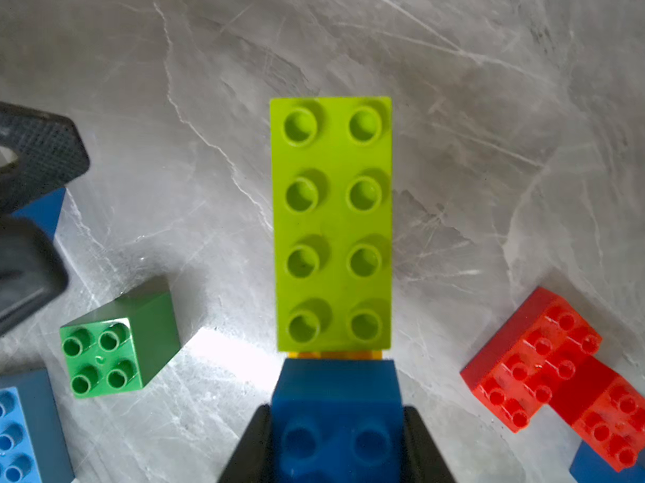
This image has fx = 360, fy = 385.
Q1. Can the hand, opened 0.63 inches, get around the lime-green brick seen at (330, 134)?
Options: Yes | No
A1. No

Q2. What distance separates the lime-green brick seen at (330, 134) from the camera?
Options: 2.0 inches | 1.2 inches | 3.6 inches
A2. 3.6 inches

